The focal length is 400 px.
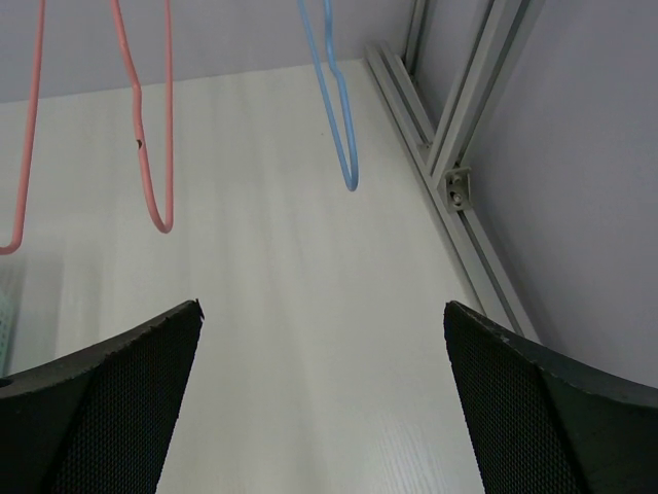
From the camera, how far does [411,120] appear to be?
0.614m

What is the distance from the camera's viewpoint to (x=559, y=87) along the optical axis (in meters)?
0.389

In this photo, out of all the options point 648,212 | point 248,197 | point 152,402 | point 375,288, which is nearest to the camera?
point 152,402

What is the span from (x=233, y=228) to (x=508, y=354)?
48.4 centimetres

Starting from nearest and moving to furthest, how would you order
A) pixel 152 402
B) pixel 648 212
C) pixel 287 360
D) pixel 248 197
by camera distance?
pixel 152 402, pixel 648 212, pixel 287 360, pixel 248 197

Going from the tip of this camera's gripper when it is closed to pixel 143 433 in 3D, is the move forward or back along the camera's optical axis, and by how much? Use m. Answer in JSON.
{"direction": "back", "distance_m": 0.044}

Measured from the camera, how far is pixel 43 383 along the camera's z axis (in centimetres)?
7.5

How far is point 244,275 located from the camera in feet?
1.683

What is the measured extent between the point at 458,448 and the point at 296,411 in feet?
0.570

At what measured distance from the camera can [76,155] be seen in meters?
0.610

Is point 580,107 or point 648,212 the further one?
point 580,107

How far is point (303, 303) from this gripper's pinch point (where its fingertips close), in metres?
0.349

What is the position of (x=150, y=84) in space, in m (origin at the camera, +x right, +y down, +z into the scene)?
(-0.308, -0.286, 0.689)

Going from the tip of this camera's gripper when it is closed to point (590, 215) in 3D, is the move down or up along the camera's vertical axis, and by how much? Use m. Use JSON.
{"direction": "up", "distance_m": 0.053}

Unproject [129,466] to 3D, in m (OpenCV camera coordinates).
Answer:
(-0.049, 0.053, 0.097)

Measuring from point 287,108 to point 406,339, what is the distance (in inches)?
16.49

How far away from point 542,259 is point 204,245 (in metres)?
0.417

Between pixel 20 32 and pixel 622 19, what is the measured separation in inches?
29.12

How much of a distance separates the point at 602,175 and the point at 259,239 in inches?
15.26

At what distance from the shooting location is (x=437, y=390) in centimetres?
44.5

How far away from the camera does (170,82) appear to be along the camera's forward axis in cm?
67.2

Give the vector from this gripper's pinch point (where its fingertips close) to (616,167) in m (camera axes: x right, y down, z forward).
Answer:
(0.250, -0.091, 0.192)

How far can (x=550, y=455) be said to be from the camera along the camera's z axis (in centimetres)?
8.0

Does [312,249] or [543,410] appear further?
[312,249]

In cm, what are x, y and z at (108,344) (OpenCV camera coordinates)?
(-5.6, 2.4, 10.1)

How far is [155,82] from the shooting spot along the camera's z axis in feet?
2.263

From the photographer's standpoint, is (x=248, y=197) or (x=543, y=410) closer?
(x=543, y=410)
